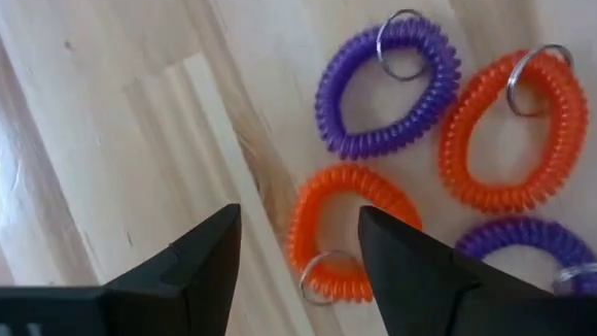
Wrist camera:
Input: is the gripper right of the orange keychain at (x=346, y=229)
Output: no
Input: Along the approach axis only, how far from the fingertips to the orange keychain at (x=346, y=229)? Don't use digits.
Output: two centimetres
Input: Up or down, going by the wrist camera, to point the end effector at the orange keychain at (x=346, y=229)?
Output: down
